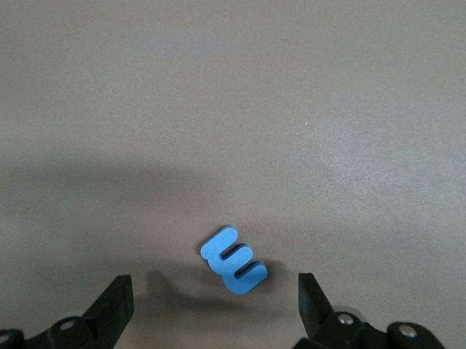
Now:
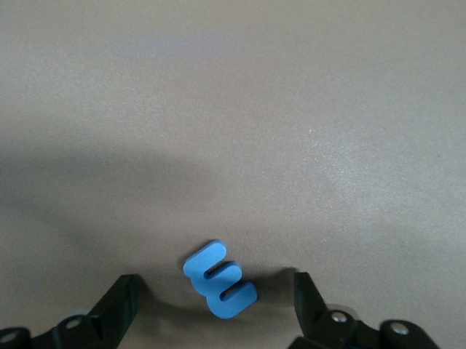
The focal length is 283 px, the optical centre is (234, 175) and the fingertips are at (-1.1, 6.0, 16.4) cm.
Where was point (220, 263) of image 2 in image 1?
[233, 246]
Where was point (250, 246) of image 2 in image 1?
[259, 229]
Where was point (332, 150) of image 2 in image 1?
[327, 140]
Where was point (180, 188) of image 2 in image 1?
[193, 182]
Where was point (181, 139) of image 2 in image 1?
[192, 138]
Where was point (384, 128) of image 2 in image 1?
[373, 117]
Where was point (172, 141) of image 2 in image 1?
[183, 140]
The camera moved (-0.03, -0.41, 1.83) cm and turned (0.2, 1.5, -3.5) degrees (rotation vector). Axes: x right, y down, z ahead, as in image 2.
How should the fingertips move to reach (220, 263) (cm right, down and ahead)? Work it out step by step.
Match in image 1: (233, 246)
Lens distortion: small
Corrected for the turn = (233, 246) rotated by (-0.2, -1.5, 3.5) degrees = (221, 247)
Parallax in y = 247 − 263 = -16 px
Pixels from centre = 247 − 175 = 72 px
Depth = (focal length × move down − pixels from centre × move ahead) ÷ parallax = (283 × (-0.41) − 72 × 1.83) ÷ (-16) = (-116.03 − 131.76) ÷ (-16) = -247.79 ÷ (-16) = 15.5 cm
Right of the camera = (x − centre x) × depth ÷ focal length = (220 − 234) × 15.5 ÷ 283 = -0.8 cm
Down from the camera = (y − centre y) × depth ÷ focal length = (263 − 175) × 15.5 ÷ 283 = 4.8 cm
From the fingertips = (right, down, depth) − fingertips = (-0.8, 4.8, 15.5) − (-1.1, 6.0, 16.4) = (0.3, -1.2, -0.9) cm
Is that point where the fingertips would close? maybe
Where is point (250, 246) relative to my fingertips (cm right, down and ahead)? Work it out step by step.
Match in image 1: (259, 229)
Lens distortion: small
Corrected for the turn = (259, 229) rotated by (-0.2, -1.5, 3.5) degrees = (248, 231)
Parallax in y = 231 − 246 = -15 px
Pixels from centre = 231 − 175 = 56 px
Depth = (focal length × move down − pixels from centre × move ahead) ÷ parallax = (283 × (-0.41) − 56 × 1.83) ÷ (-15) = (-116.03 − 102.48) ÷ (-15) = -218.51 ÷ (-15) = 14.6 cm
Right of the camera = (x − centre x) × depth ÷ focal length = (250 − 234) × 14.6 ÷ 283 = 0.8 cm
Down from the camera = (y − centre y) × depth ÷ focal length = (246 − 175) × 14.6 ÷ 283 = 3.7 cm
From the fingertips = (right, down, depth) − fingertips = (0.8, 3.7, 14.6) − (-1.1, 6.0, 16.4) = (1.9, -2.3, -1.8) cm
Is that point where the fingertips would close? no
